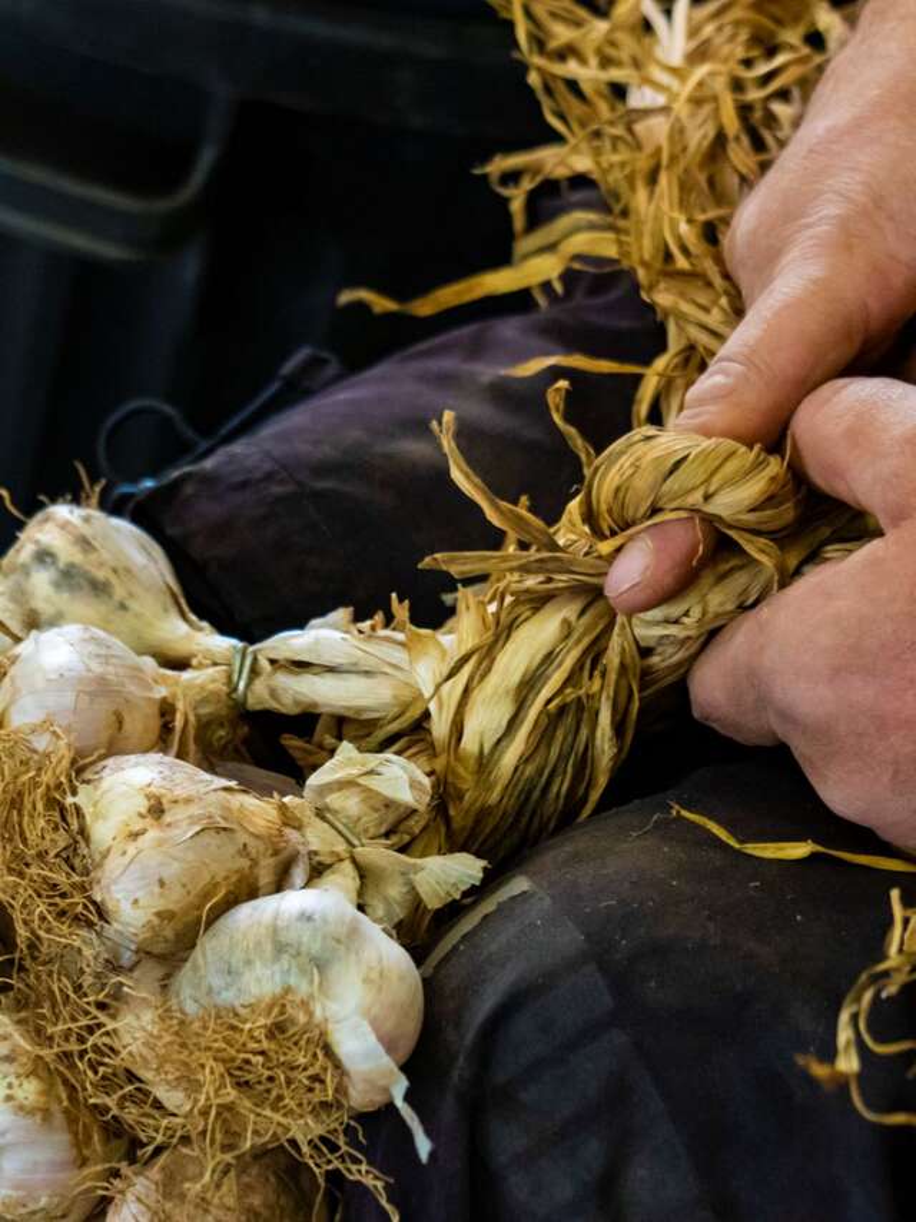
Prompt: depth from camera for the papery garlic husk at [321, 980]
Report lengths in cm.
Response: The distance from the camera to the papery garlic husk at [321, 980] is 48.4cm.

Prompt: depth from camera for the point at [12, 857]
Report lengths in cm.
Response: The distance from the camera to the point at [12, 857] is 50.7cm.

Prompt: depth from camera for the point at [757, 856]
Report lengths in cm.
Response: The distance from the camera to the point at [757, 856] is 51.7cm.

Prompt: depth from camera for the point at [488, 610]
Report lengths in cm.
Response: The distance from the camera to the point at [488, 610] is 57.8cm.

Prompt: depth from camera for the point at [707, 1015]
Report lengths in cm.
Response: The distance from the camera to the point at [707, 1015] is 48.7cm.

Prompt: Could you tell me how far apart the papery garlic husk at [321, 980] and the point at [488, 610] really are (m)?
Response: A straight line from the papery garlic husk at [321, 980] to the point at [488, 610] would be 0.126m long.

